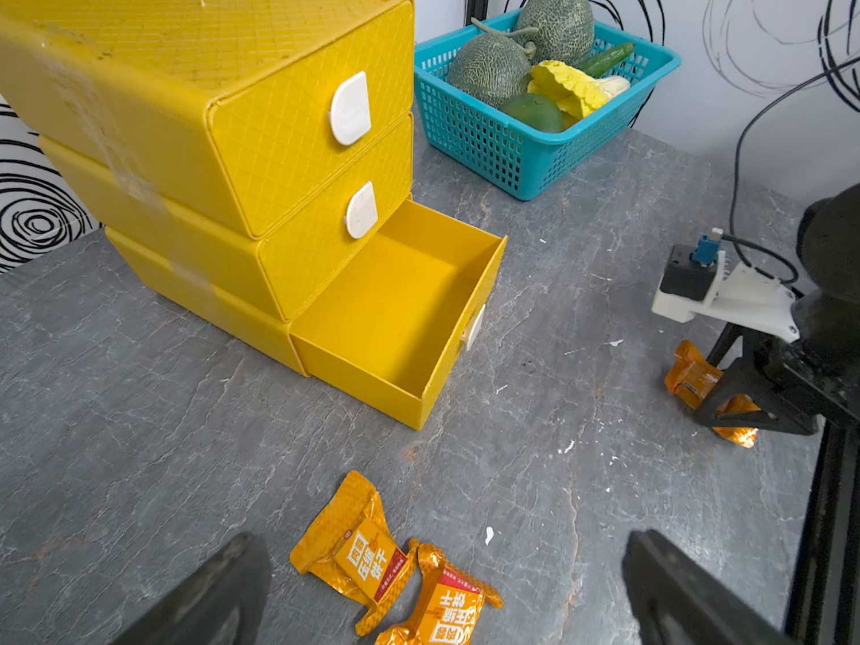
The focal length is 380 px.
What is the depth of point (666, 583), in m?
0.080
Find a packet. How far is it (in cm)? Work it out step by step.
Pixel: (346, 551)
Edge pixels: (320, 512), (399, 595)
Span in pixels = sqrt((399 - 320)**2 + (595 - 512)**2) = 115 px
Actual span ~ 7.7 cm
Distance = focal length * actual span / span in pixels = 380 * 7.7 / 115 = 25.4 cm
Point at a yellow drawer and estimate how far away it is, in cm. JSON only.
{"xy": [182, 80], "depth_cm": 18.0}
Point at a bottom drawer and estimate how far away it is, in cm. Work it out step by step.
Pixel: (381, 335)
Edge pixels: (351, 393), (443, 215)
Span in pixels = sqrt((443 - 351)**2 + (393 - 215)**2) = 200 px
Actual span ~ 19.4 cm
Distance = focal length * actual span / span in pixels = 380 * 19.4 / 200 = 36.9 cm
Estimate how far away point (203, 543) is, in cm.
27.1
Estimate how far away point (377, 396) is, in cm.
30.5
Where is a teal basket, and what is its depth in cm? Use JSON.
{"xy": [522, 156], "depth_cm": 45.0}
